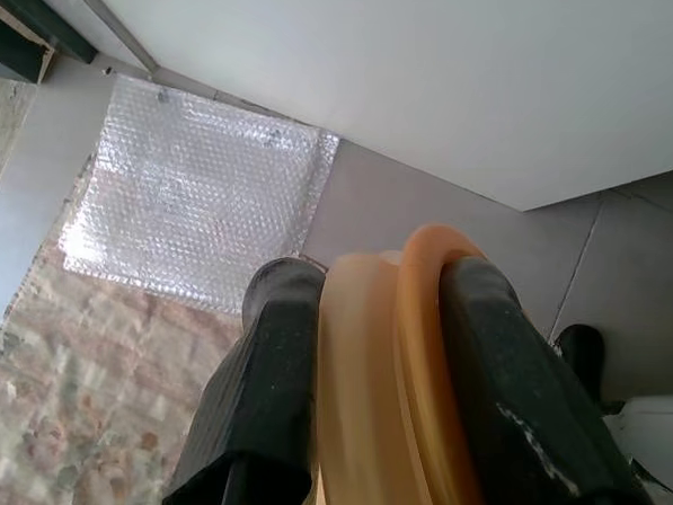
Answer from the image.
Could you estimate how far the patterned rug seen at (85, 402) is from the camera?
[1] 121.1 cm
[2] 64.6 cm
2
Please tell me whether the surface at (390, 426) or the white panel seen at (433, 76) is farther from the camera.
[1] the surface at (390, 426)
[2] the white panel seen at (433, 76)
2
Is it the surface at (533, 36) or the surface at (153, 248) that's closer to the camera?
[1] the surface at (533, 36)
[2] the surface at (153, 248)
1
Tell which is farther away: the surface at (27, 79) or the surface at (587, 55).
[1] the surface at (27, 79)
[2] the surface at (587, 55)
1
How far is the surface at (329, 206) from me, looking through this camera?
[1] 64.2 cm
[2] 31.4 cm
1
